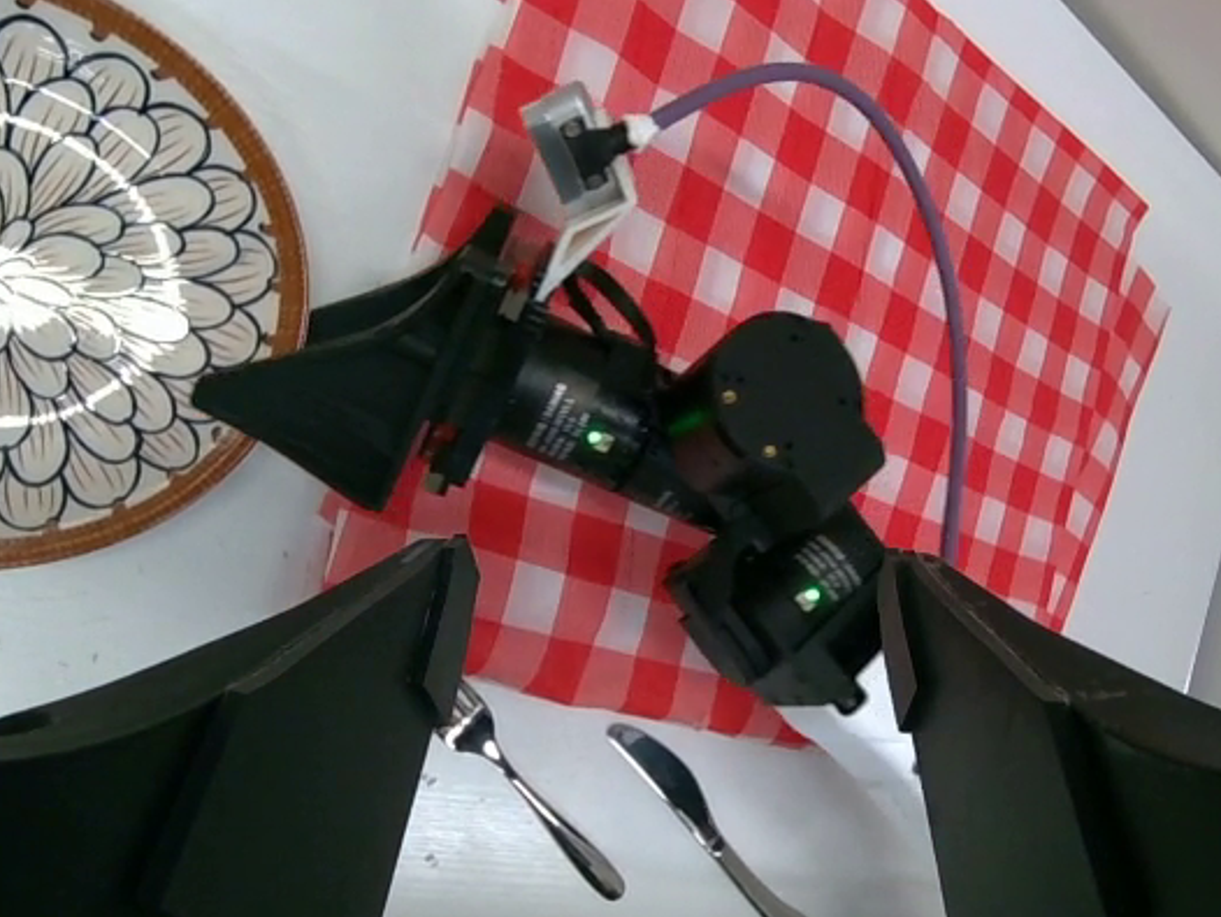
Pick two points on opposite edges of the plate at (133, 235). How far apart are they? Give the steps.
True span ~ 18.6 cm
Edges: (135, 17), (135, 530)
Apparent span = 530 - 17 = 513 px
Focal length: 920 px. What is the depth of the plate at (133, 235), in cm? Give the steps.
Distance = focal length * true span / apparent span = 920 * 18.6 / 513 = 33.4 cm
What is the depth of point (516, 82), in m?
0.43
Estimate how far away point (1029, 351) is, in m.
0.67
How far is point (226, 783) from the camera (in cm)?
8.1
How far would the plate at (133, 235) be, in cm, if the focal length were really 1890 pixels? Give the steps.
Distance = focal length * true span / apparent span = 1890 * 18.6 / 513 = 68.5 cm
